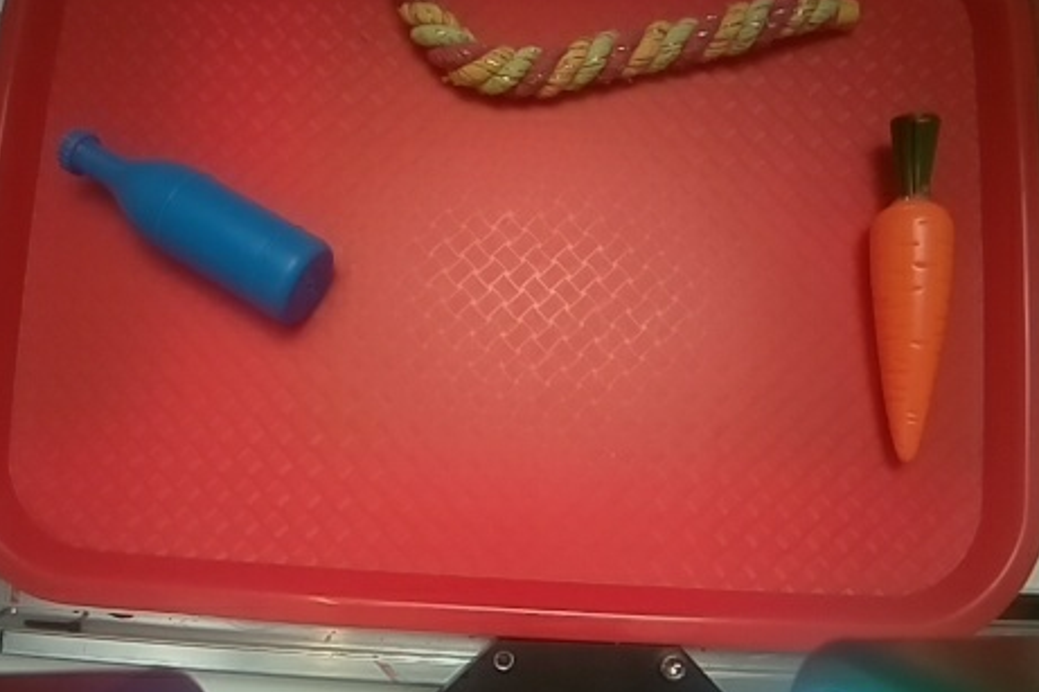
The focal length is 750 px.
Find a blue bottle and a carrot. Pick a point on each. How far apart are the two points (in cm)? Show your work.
Blue bottle: pixel (201, 233), depth ≈ 27.4 cm
Carrot: pixel (911, 312), depth ≈ 27.4 cm
Offset in the image plane ≈ 26.8 cm
Depth offset = 27.4 - 27.4 = 0.0 cm
Distance = √(offset in the image plane² + depth offset²) = √(26.8² + 0.0²) = 26.8 cm
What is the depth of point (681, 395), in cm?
29.3
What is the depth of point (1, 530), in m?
0.275
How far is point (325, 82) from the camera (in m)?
0.301
